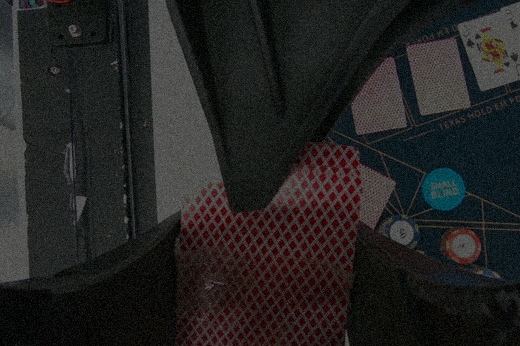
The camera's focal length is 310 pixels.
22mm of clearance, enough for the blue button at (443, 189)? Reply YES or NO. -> NO
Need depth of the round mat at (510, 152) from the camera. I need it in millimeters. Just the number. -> 373
